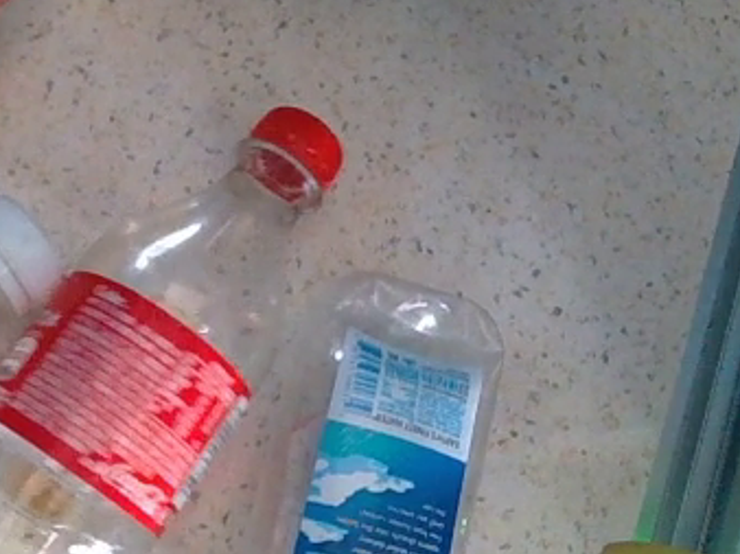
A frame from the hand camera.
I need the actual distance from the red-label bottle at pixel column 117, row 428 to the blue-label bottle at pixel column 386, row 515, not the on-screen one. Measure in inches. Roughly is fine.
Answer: Close to 3 inches.
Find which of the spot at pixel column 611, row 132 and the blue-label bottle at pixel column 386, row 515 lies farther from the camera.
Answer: The spot at pixel column 611, row 132 sits farther back.
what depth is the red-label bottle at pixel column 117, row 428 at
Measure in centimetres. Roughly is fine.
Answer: 20 centimetres or so.
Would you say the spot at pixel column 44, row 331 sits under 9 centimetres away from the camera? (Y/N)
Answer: N
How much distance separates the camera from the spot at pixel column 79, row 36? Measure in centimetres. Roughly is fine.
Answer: About 29 centimetres from the camera.
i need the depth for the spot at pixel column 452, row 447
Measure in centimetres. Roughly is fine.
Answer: Looks like 24 centimetres.
